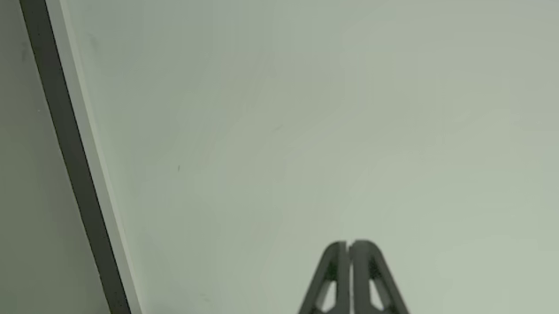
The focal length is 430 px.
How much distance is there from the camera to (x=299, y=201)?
761mm

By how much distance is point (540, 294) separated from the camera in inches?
29.31

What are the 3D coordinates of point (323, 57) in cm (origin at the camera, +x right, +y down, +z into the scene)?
(6.8, -14.9, 67.5)

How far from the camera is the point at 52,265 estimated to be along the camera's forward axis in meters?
0.76

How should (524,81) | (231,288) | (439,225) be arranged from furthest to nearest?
(231,288) > (439,225) > (524,81)

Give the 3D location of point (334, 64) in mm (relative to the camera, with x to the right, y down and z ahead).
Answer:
(86, -139, 675)

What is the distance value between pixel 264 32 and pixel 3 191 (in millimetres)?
442

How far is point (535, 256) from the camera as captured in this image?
0.72 meters

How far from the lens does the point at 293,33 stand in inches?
26.44

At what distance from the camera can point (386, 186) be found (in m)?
0.73

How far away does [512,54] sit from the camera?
0.63 meters

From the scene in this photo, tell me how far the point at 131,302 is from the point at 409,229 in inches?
22.46

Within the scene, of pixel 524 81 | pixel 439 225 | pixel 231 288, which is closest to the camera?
pixel 524 81

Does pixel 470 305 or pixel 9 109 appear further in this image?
pixel 470 305

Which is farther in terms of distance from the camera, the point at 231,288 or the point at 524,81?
the point at 231,288

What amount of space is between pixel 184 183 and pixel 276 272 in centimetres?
23.7

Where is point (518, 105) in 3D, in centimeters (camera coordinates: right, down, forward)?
(37.3, -8.3, 64.7)

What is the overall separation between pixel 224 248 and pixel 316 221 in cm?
18.5

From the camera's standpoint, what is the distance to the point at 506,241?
72.2cm

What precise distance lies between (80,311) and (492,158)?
2.579 feet

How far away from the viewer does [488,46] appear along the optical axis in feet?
2.06

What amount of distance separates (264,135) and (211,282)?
0.32 metres

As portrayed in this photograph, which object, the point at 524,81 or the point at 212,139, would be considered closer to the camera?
the point at 524,81
